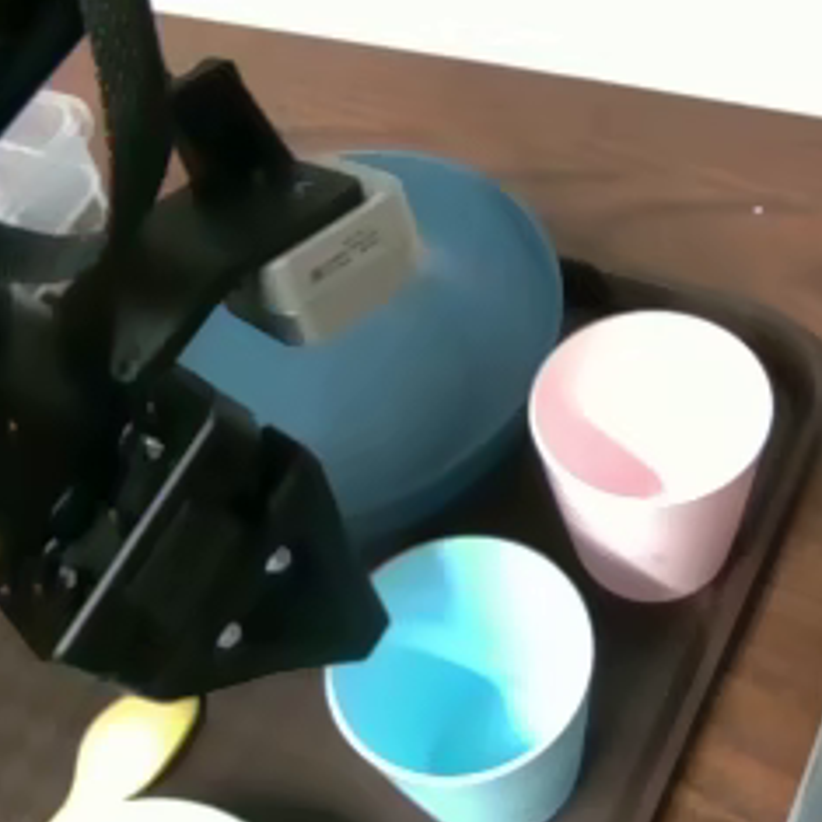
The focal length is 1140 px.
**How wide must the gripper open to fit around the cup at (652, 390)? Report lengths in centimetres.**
7 cm

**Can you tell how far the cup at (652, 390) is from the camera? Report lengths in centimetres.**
Somewhere near 38 cm.

